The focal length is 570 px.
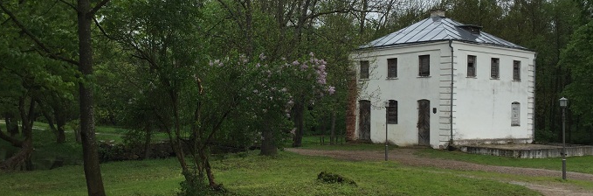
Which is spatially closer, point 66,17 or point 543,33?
point 66,17

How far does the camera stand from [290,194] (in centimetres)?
1155

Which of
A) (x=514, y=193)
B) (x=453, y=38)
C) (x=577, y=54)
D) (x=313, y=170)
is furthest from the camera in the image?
(x=577, y=54)

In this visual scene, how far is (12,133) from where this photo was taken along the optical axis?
34.6 metres

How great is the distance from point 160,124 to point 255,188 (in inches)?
114

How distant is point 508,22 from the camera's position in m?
41.4

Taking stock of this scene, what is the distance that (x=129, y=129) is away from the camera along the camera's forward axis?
10.4m

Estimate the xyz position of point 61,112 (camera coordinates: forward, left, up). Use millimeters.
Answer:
(28406, 11783, -723)

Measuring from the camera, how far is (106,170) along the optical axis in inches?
788

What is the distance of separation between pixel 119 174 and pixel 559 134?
3553 centimetres

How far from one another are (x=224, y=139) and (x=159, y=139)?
2087 centimetres

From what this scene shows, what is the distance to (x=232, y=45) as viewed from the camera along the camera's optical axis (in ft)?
66.6

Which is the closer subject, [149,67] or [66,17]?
[149,67]

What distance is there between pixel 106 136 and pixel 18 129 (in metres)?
5.66

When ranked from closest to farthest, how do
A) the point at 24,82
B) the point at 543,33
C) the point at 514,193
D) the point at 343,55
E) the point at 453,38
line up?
the point at 514,193
the point at 24,82
the point at 343,55
the point at 453,38
the point at 543,33

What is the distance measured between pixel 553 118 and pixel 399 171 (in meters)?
30.9

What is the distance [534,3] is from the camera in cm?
4187

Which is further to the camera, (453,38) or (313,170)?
(453,38)

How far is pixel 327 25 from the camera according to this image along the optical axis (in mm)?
28030

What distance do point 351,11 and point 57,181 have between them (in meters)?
12.8

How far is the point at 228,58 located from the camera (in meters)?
10.8

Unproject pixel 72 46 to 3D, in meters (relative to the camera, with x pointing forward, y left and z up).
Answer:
(11.69, 4.63, 1.05)

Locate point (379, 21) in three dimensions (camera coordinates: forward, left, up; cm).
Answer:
(3738, -546, 503)
